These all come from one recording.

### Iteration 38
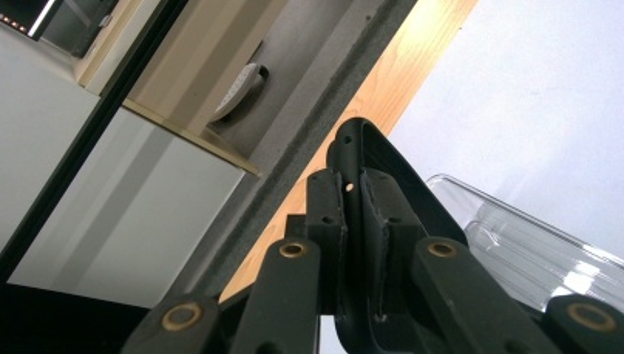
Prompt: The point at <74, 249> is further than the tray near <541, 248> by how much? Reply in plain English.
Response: 95.6 centimetres farther.

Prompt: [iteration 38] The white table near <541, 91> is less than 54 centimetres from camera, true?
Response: yes


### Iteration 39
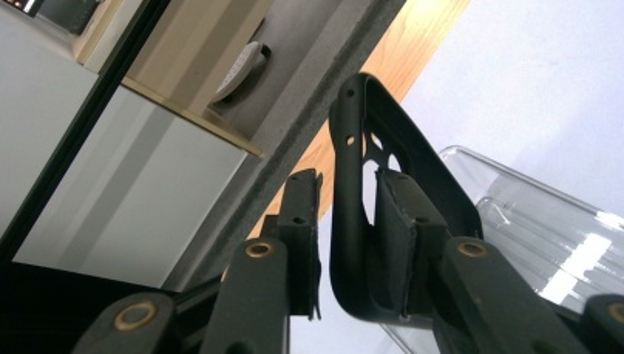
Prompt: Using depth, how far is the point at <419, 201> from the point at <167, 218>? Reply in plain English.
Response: Roughly 141.7 centimetres in a straight line.

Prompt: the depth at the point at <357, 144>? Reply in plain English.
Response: I'd estimate 11.5 centimetres.

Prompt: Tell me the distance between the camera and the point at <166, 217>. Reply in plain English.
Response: About 134.5 centimetres from the camera.


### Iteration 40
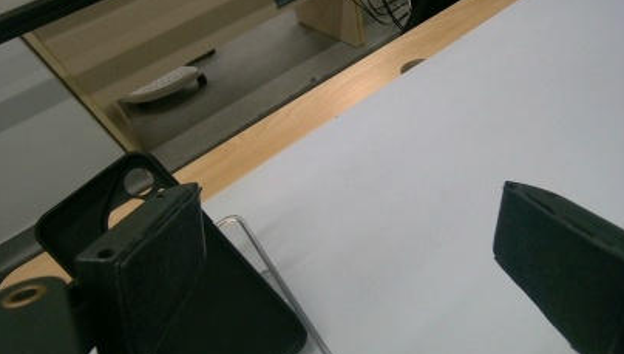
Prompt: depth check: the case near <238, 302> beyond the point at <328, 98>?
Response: no

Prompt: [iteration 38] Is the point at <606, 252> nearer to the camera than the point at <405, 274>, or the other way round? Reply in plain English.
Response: The point at <405, 274> sits closer.

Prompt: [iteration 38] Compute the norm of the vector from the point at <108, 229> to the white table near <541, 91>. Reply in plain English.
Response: Close to 134.3 centimetres.

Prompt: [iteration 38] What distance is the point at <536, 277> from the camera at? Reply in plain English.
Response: Roughly 20.6 centimetres from the viewpoint.

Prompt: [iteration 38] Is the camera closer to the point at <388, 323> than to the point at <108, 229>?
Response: yes

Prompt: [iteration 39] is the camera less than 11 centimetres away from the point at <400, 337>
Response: no

